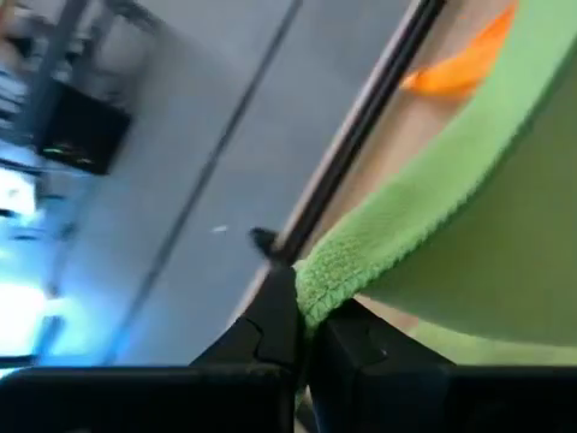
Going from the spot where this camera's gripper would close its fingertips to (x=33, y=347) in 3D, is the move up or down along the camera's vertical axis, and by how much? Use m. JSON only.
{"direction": "down", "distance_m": 0.912}

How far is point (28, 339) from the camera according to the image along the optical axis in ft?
8.917

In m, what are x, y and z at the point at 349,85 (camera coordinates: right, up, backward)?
(0.245, 0.533, -1.611)

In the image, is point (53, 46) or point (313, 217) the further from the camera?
point (53, 46)

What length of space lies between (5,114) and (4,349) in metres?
1.754

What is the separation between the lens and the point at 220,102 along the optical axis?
2.076m

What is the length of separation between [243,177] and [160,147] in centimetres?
77.1

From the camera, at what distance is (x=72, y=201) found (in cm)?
286.6

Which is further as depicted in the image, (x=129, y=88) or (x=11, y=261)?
(x=11, y=261)

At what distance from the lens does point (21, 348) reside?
8.998 ft

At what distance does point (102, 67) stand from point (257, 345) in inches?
119.90

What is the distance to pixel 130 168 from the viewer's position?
2475mm

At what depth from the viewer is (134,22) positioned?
2611 millimetres

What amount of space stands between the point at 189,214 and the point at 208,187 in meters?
0.186

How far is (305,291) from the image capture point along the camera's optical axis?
87 mm

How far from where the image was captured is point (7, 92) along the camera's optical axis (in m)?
2.415

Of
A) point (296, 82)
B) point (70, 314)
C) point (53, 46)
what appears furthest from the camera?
point (70, 314)

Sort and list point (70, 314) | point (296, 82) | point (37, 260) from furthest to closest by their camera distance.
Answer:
point (37, 260) → point (70, 314) → point (296, 82)

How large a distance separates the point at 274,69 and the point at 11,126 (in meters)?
1.943

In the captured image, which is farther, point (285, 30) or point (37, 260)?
point (37, 260)

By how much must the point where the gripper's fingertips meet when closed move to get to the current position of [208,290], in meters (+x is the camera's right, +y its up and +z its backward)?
(-0.386, -0.331, -1.719)

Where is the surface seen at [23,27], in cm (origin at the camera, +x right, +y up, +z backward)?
(-162.4, 116.0, -228.1)

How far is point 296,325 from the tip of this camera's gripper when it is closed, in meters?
0.038

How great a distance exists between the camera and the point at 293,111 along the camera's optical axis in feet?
5.759

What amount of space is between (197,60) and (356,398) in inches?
97.75

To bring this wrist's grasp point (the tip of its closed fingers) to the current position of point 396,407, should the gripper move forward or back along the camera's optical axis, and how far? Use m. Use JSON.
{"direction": "back", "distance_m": 0.062}

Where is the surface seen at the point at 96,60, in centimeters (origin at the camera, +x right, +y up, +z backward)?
(-131.0, 106.3, -257.9)
